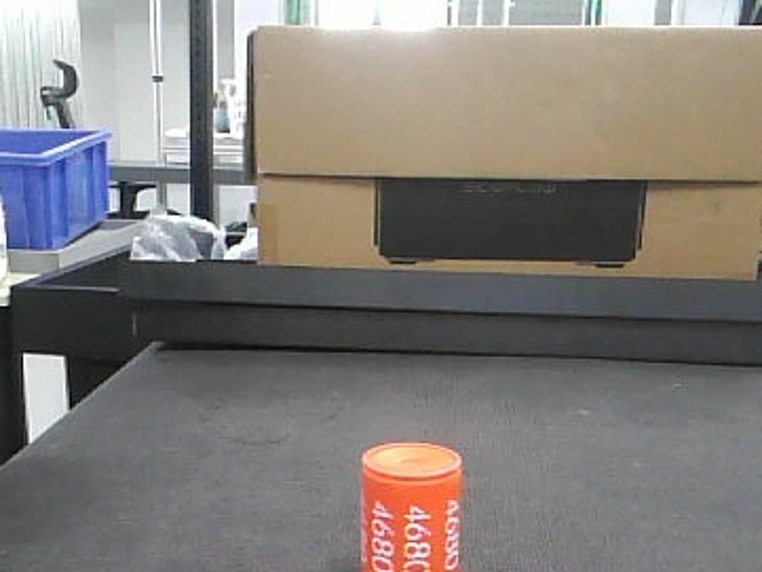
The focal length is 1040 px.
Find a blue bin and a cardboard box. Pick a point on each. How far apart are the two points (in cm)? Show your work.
Blue bin: at (49, 172), depth: about 154.9 cm
Cardboard box: at (566, 150), depth: about 93.3 cm
Offset in the image plane: about 62.6 cm
Depth offset = 154.9 - 93.3 = 61.6 cm
Straight-line distance = sqrt(offset in the image plane^2 + depth offset^2) = sqrt(62.6^2 + 61.6^2) = 87.8 cm
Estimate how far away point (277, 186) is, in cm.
97.0
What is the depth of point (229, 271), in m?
0.986
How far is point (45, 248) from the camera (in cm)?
154.6
